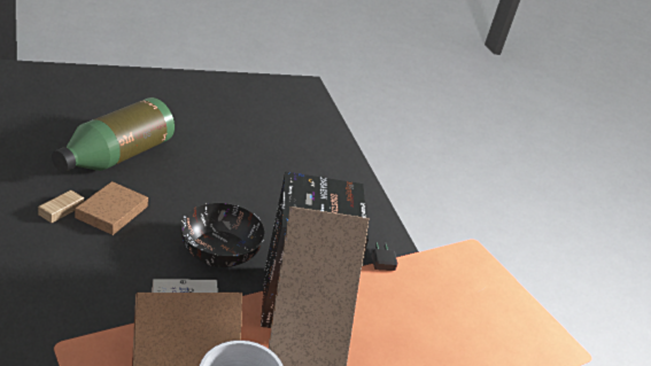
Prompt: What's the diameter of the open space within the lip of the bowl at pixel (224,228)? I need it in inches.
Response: 4.0

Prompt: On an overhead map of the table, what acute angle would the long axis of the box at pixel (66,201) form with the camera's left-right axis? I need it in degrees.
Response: 58

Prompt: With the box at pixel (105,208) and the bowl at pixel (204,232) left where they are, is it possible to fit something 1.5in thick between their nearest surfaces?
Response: Yes

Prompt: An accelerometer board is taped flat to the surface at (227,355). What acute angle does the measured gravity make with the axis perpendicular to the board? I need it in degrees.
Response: 90

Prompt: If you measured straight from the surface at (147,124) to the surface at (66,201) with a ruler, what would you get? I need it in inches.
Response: 6.5

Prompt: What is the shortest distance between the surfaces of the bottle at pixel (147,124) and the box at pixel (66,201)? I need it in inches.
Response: 1.1

